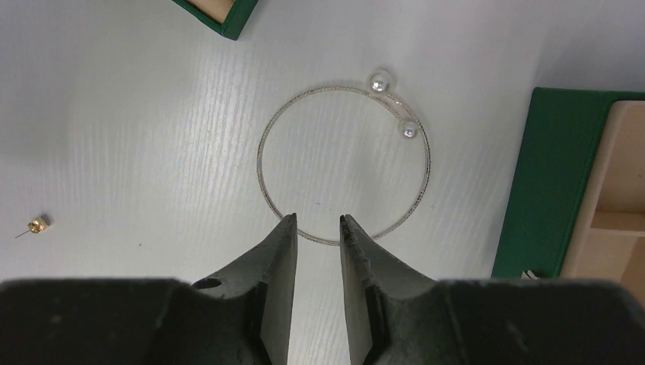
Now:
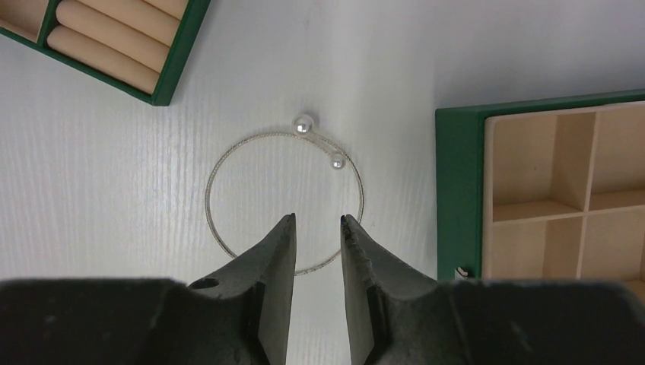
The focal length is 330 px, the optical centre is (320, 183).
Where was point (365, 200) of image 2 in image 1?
[430, 177]
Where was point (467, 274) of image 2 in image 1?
[538, 278]
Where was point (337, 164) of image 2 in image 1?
[408, 133]
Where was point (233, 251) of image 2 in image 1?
[278, 209]
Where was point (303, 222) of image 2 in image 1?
[356, 191]
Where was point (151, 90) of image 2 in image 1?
[222, 19]
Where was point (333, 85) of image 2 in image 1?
[421, 42]
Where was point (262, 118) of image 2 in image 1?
[335, 68]
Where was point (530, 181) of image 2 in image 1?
[629, 188]
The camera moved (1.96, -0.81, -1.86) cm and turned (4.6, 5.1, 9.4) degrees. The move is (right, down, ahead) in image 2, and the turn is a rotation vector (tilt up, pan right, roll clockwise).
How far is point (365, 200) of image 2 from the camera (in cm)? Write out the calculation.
In image 1: (430, 177)
Lens distortion: small
Without the rotation = (430, 177) rotated by (-4.6, -5.1, -9.4) degrees = (398, 188)
Disparity in x = 398 - 365 = 33 px
Pixels from centre = 398 - 320 = 78 px
Depth = (focal length * move right - pixels from centre * move ahead) / disparity = (330 * 1.96 - 78 * (-1.86)) / 33 = (646.8 - (-145.08)) / 33 = 791.88 / 33 = 24.0 cm
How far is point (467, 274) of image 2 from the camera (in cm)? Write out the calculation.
In image 1: (538, 278)
Lens distortion: small
Without the rotation = (538, 278) rotated by (-4.6, -5.1, -9.4) degrees = (516, 267)
Disparity in x = 516 - 467 = 49 px
Pixels from centre = 516 - 320 = 196 px
Depth = (focal length * move right - pixels from centre * move ahead) / disparity = (330 * 1.96 - 196 * (-1.86)) / 49 = (646.8 - (-364.56)) / 49 = 1011.36 / 49 = 20.6 cm
